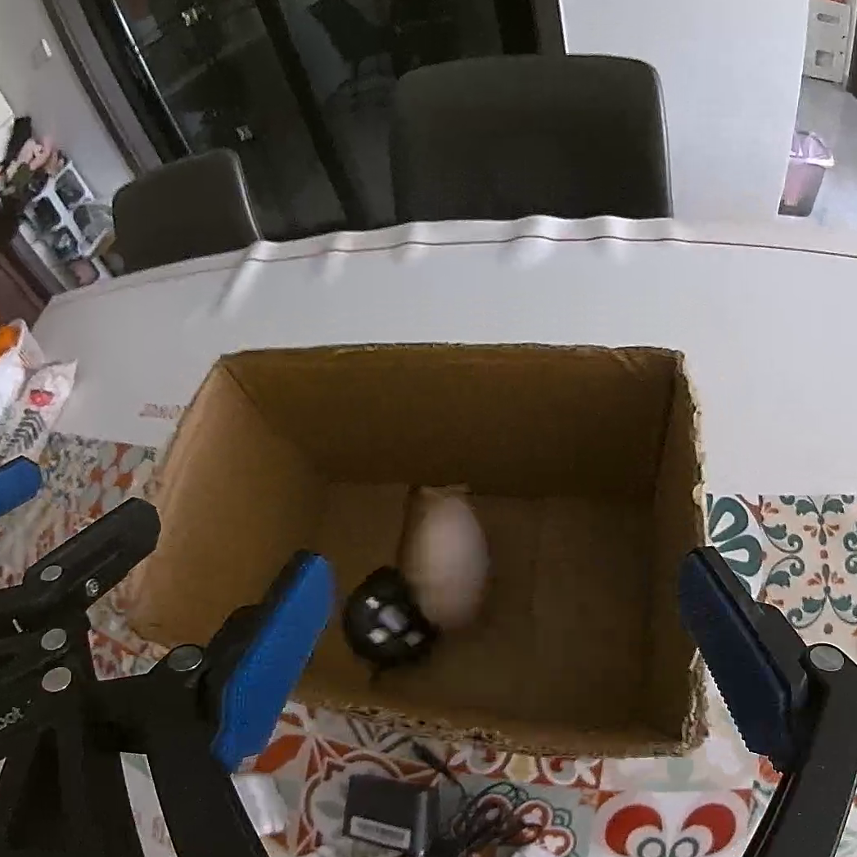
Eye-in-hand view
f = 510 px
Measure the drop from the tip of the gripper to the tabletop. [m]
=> 0.181
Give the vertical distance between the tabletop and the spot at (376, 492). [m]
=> 0.015
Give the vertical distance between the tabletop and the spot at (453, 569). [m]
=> 0.045
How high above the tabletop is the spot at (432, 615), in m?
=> 0.039
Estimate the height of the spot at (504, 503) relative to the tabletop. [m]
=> 0.015
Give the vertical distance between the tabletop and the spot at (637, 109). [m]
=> 0.051
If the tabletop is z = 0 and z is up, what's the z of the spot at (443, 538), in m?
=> 0.046
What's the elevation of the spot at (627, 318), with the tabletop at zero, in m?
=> 0.000
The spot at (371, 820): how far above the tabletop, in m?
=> 0.029
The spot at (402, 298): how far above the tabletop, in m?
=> 0.000
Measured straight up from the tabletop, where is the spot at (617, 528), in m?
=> 0.015
